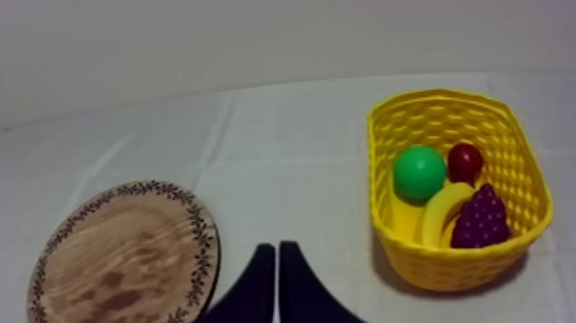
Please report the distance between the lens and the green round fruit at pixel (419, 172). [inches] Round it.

Depth: 16in.

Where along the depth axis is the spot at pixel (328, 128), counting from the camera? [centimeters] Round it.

Around 56cm.

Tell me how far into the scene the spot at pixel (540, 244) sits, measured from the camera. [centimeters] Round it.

The spot at pixel (540, 244) sits about 36cm away.

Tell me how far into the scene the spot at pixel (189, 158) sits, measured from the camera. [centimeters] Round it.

Roughly 57cm from the viewpoint.

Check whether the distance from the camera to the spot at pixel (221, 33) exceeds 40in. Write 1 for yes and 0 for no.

0

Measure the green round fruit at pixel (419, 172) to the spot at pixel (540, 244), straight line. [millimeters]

It comes to 174mm.

